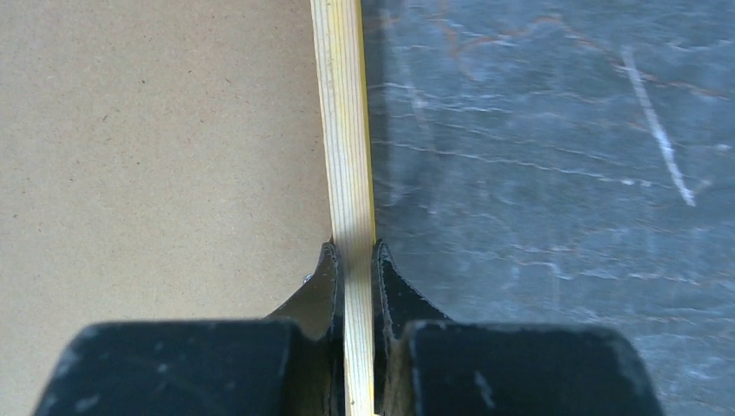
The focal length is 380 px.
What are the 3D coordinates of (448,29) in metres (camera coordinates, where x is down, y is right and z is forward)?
(-0.065, 0.030, 0.136)

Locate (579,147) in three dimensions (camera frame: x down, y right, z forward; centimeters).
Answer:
(-2.4, 8.3, 14.5)

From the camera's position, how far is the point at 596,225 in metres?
0.154

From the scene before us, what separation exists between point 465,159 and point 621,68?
0.064 metres

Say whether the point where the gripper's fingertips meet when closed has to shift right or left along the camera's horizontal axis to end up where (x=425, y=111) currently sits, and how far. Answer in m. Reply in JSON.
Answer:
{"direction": "right", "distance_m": 0.025}

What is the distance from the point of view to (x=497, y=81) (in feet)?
0.460

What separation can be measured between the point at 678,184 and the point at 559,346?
0.518 ft

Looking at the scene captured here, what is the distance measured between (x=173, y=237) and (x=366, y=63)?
0.111m

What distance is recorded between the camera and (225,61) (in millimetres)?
142

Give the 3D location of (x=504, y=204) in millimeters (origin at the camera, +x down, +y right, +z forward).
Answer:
(-2, 57, 154)

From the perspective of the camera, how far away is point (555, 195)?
15.1cm

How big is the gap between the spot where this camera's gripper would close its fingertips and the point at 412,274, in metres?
0.030

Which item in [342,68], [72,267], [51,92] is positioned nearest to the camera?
[342,68]

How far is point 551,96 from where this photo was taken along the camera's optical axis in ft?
0.460

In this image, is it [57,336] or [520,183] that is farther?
[57,336]

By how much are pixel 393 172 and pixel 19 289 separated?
18.6 cm

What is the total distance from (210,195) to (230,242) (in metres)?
0.022

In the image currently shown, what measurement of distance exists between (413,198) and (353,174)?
33mm

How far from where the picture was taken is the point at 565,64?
137mm

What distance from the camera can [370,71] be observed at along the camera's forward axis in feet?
0.465

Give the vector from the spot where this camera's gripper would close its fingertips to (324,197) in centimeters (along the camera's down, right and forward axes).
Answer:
(-2.2, -1.6, 0.7)

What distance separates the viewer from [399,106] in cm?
14.5

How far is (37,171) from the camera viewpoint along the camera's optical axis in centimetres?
15.9

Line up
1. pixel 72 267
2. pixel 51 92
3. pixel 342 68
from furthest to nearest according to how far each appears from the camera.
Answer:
pixel 72 267 → pixel 51 92 → pixel 342 68

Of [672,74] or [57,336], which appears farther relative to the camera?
[57,336]

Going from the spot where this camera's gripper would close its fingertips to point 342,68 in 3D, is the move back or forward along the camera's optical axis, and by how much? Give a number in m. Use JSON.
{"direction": "back", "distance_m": 0.023}

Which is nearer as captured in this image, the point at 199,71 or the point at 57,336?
the point at 199,71
